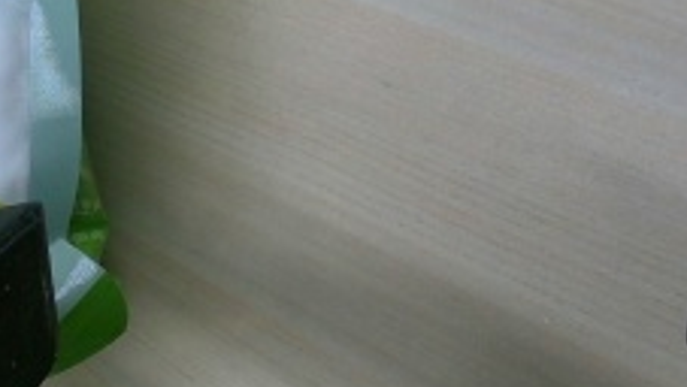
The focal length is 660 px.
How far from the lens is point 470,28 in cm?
16.2

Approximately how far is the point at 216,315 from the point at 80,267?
65mm

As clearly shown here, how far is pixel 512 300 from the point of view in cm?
14.5

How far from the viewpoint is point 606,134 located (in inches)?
5.89

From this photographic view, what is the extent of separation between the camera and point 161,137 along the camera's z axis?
172 mm

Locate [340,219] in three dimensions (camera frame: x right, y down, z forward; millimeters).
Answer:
(-1, 6, 157)

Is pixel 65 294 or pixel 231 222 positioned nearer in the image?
pixel 65 294

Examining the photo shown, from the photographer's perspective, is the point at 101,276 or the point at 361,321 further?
the point at 361,321

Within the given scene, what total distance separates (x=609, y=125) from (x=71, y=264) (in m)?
0.117

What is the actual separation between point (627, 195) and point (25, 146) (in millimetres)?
125

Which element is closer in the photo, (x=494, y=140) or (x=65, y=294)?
(x=65, y=294)

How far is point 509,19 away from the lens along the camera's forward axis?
0.161 meters

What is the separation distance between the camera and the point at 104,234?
0.462 ft

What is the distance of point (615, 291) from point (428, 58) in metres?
0.069

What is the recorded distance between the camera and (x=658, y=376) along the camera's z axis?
0.446 feet

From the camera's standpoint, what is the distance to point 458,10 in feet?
0.539

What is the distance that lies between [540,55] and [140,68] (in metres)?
0.105

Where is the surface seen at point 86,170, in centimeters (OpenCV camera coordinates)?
(-5.5, -0.5, 13.7)

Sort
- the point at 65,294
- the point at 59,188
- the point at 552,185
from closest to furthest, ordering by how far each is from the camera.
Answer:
the point at 65,294, the point at 59,188, the point at 552,185

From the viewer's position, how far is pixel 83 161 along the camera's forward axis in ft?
0.441

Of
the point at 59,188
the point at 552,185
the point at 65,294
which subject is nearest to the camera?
the point at 65,294

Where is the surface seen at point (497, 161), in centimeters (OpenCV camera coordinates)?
(3.5, -0.7, 15.3)

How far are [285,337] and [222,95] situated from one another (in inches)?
2.55
